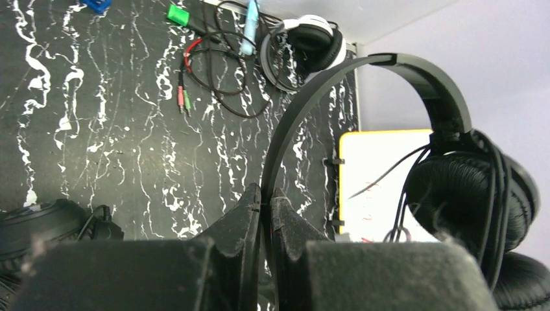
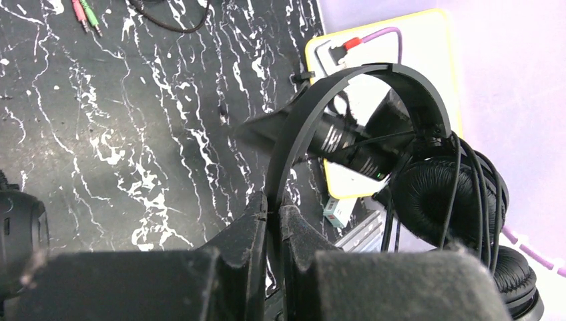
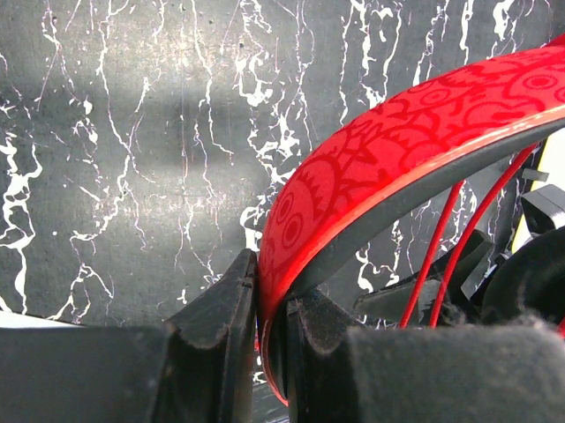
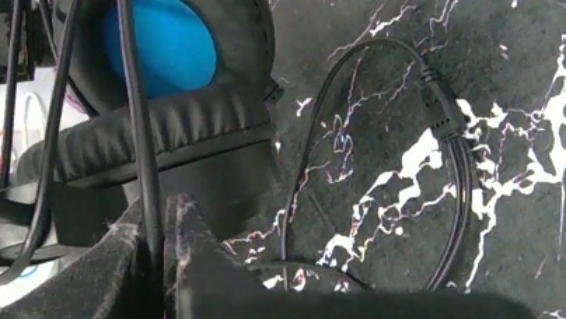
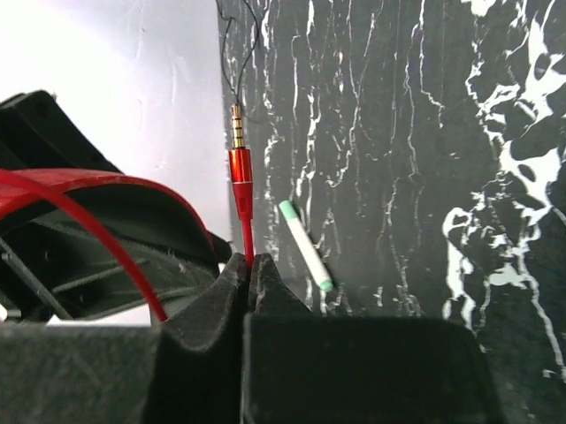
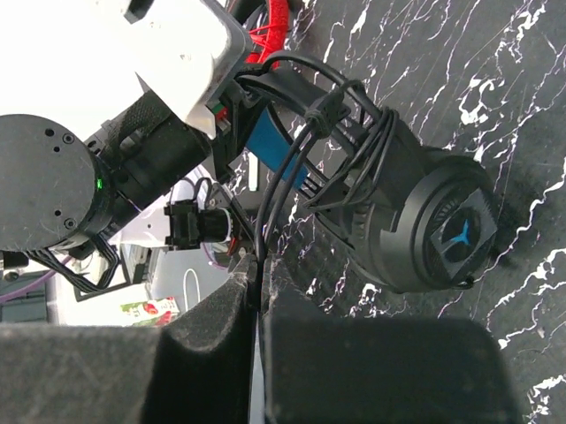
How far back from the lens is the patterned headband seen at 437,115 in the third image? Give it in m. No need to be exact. It's 0.09 m away.
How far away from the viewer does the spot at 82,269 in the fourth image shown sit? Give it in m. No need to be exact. Roughly 0.09 m from the viewpoint.
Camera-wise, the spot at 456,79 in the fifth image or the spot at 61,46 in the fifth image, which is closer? I'd say the spot at 456,79 in the fifth image.
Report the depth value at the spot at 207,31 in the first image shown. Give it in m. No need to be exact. Roughly 0.52 m from the viewpoint.
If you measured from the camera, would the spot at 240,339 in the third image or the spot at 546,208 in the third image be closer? The spot at 240,339 in the third image, it seems.
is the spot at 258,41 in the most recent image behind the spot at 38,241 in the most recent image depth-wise Yes
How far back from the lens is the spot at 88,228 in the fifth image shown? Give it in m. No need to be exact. The camera is 0.12 m from the spot at 88,228 in the fifth image shown.
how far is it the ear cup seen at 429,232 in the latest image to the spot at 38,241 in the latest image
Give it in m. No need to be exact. Looks like 0.22 m.
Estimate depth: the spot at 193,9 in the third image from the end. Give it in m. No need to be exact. Somewhere near 0.25 m.
